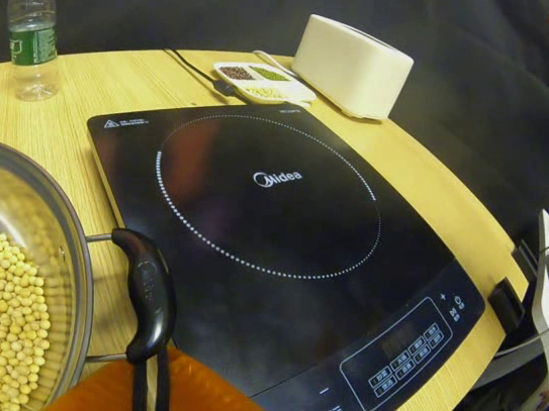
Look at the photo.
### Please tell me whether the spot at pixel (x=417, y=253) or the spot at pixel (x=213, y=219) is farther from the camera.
The spot at pixel (x=417, y=253), it's more distant.

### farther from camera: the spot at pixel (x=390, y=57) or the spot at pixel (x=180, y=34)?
The spot at pixel (x=180, y=34), by depth.

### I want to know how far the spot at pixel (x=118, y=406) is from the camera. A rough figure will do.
Depth: 8 cm.

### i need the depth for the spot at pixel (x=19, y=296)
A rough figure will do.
The camera is 14 cm from the spot at pixel (x=19, y=296).

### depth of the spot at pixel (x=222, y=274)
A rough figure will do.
Its depth is about 18 cm.

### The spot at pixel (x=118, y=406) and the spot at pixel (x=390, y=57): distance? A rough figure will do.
Roughly 55 cm.

